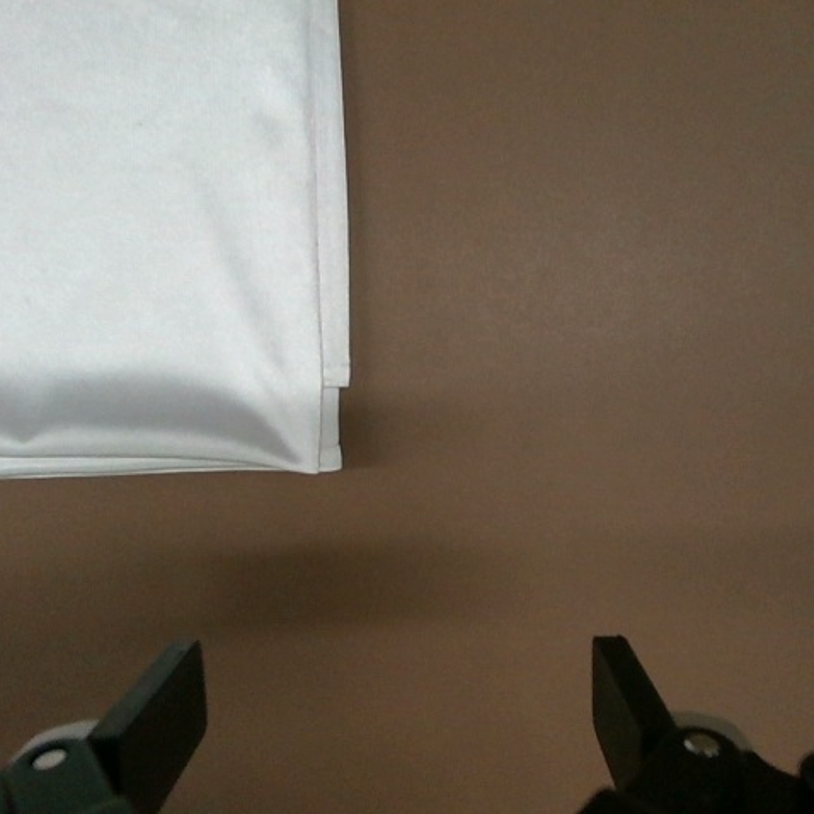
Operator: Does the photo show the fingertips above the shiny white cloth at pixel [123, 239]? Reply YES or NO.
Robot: NO.
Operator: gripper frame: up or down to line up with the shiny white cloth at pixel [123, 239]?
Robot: Up.
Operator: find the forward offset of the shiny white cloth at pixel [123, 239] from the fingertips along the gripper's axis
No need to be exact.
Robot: 15 centimeters.
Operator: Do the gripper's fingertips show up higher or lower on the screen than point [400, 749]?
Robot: Higher.
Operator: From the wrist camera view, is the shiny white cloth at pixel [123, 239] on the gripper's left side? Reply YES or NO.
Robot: YES
